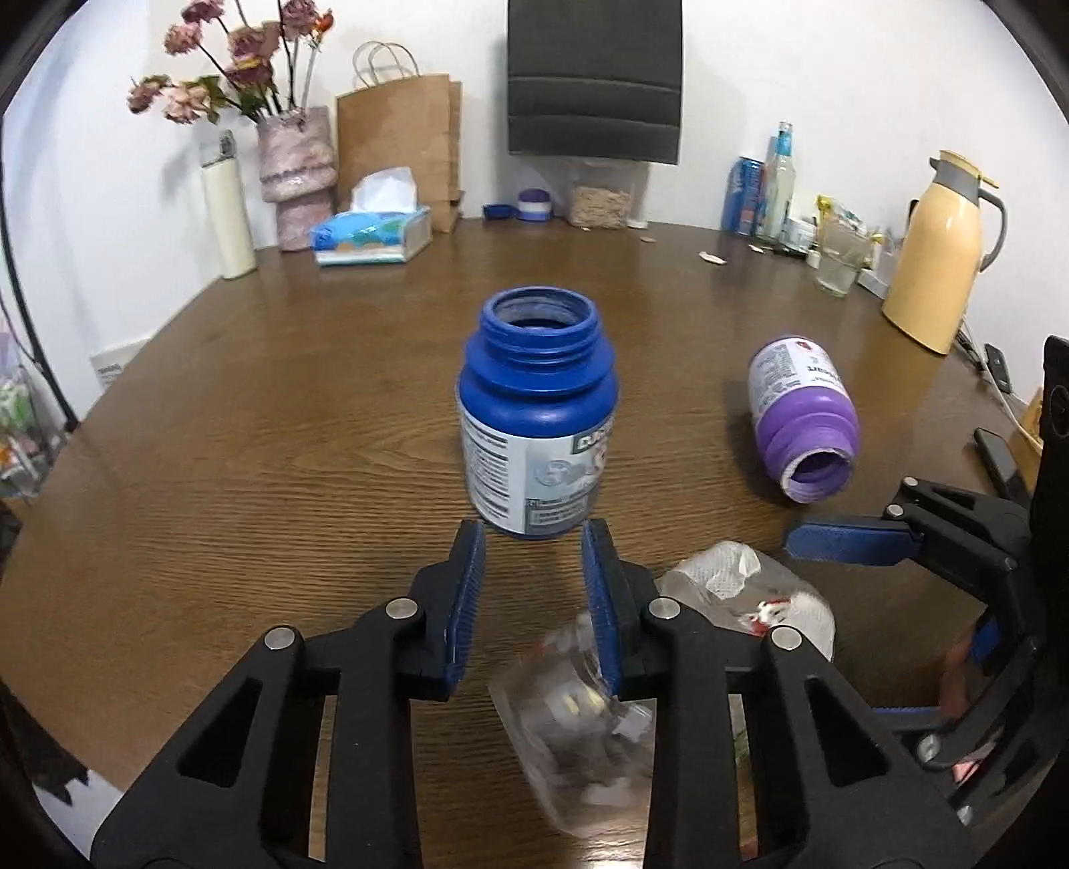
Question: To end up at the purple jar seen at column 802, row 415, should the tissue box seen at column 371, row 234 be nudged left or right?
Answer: right

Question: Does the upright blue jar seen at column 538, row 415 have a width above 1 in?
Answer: yes

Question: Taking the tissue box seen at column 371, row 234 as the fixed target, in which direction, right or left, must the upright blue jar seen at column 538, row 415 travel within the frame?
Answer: left

